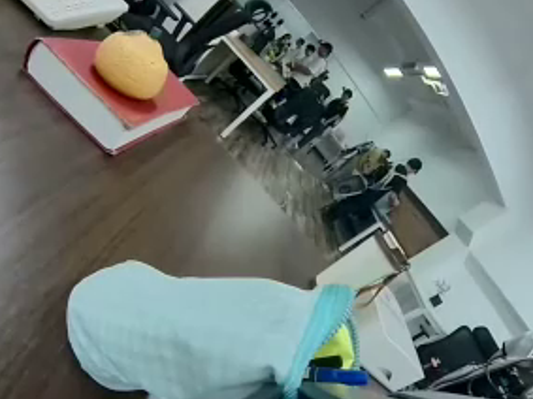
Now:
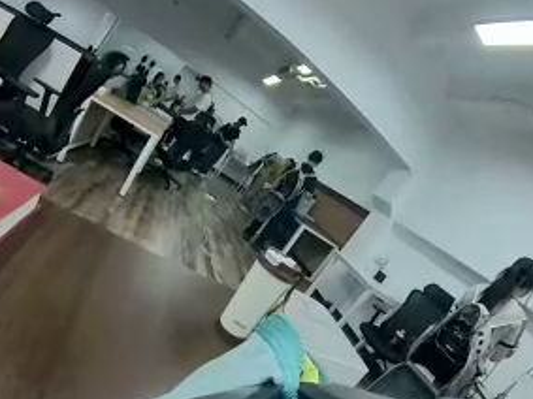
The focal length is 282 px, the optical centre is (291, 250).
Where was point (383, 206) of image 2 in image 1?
[464, 233]
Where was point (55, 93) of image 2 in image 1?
[190, 22]
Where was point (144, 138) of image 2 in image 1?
[258, 90]
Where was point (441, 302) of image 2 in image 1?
[485, 348]
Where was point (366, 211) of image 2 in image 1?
[445, 232]
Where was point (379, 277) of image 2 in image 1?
[435, 300]
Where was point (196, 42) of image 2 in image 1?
[330, 13]
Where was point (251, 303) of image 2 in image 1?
[350, 275]
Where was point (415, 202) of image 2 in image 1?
[498, 241]
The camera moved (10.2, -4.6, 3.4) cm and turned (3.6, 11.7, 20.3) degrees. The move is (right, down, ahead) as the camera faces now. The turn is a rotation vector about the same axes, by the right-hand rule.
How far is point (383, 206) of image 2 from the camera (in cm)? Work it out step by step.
In image 1: (464, 233)
Lens distortion: too large to triangulate
Depth ≈ 355.0 cm
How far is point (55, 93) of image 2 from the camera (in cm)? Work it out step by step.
In image 1: (190, 22)
Lens distortion: too large to triangulate
Depth ≈ 156.1 cm
